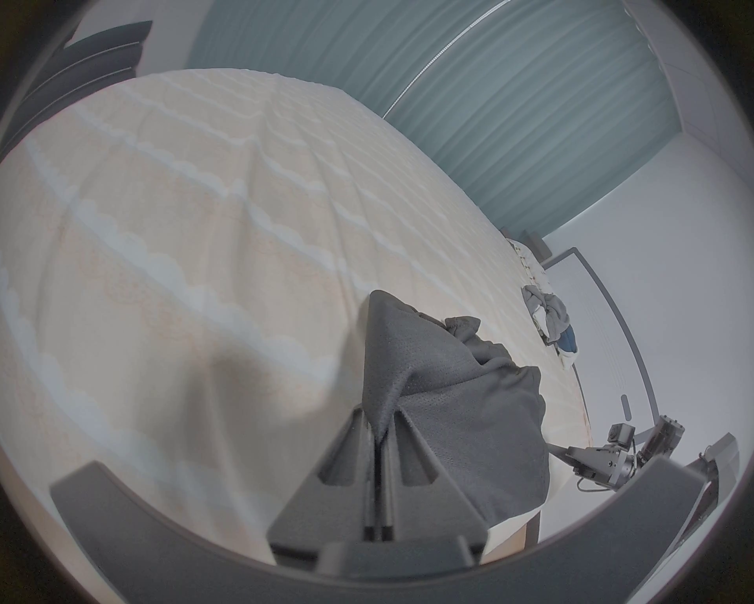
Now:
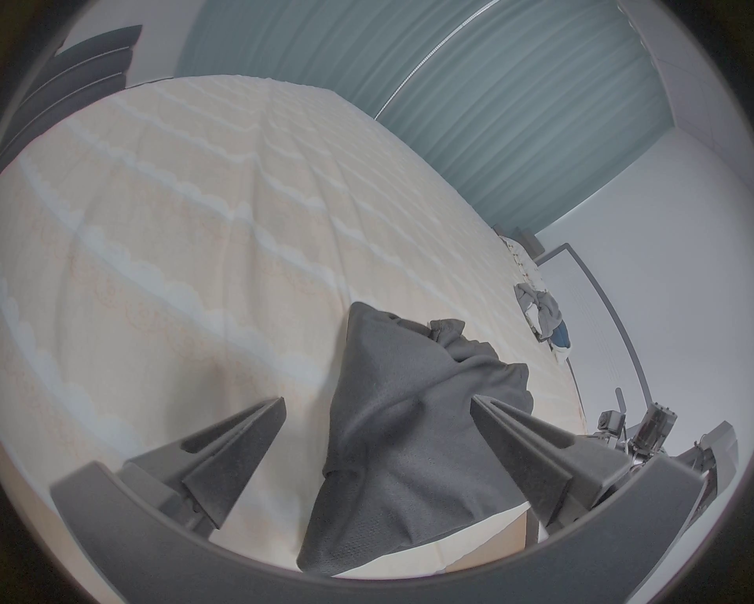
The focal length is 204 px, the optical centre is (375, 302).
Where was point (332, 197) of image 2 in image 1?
[335, 183]
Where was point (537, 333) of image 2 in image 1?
[545, 336]
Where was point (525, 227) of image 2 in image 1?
[532, 231]
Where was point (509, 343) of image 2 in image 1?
[517, 345]
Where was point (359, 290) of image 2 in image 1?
[363, 276]
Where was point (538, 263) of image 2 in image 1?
[545, 267]
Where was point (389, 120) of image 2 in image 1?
[397, 120]
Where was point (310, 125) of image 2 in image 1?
[316, 117]
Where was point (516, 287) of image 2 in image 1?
[523, 289]
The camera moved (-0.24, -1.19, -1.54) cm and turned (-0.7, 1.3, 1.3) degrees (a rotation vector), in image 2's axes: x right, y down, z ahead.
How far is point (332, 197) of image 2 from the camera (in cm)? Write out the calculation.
Match in image 1: (335, 183)
Lens distortion: too large to triangulate
Depth ≈ 22.2 cm
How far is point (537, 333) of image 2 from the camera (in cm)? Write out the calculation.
Match in image 1: (545, 336)
Lens distortion: too large to triangulate
Depth ≈ 60.8 cm
